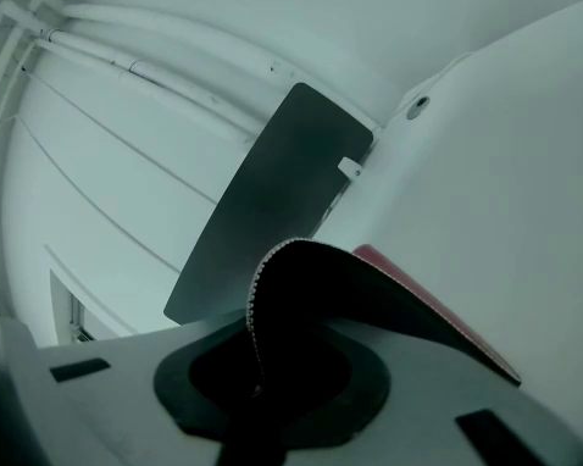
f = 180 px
1. Estimate the camera's range to the spot at pixel (260, 93).
Options: 226 millimetres | 464 millimetres | 324 millimetres
464 millimetres
2. I want to know how far the spot at pixel (383, 117) is from the camera.
Options: 1248 millimetres | 751 millimetres | 452 millimetres | 272 millimetres
452 millimetres
3. Tell me the distance between the camera and the spot at pixel (292, 155).
Options: 426 millimetres | 694 millimetres
426 millimetres
4. Range to the spot at pixel (366, 232)?
Options: 1556 millimetres | 901 millimetres | 521 millimetres | 302 millimetres
302 millimetres
5. From where the camera stands, is the spot at pixel (405, 66) or the spot at pixel (339, 89) closer?
Options: the spot at pixel (339, 89) | the spot at pixel (405, 66)
the spot at pixel (405, 66)
6. Say the depth of the spot at pixel (328, 172).
Options: 449 millimetres | 968 millimetres
449 millimetres
